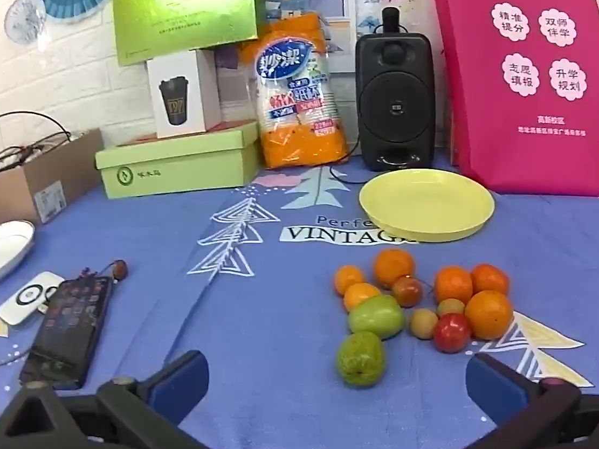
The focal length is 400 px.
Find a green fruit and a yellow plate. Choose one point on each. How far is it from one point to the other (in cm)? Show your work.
Green fruit: at (361, 361), depth ≈ 29.1 cm
Yellow plate: at (412, 203), depth ≈ 56.0 cm
Difference in the image plane ≈ 17.8 cm
Depth difference = 56.0 - 29.1 = 26.9 cm
Straight-line distance = sqrt(difference in the image plane^2 + depth difference^2) = sqrt(17.8^2 + 26.9^2) = 32.3 cm
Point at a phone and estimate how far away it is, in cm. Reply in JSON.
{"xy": [64, 344], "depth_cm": 32.8}
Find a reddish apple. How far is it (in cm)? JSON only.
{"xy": [451, 334], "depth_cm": 30.8}
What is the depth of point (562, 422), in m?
0.075
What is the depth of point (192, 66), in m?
0.594
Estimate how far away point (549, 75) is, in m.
0.539
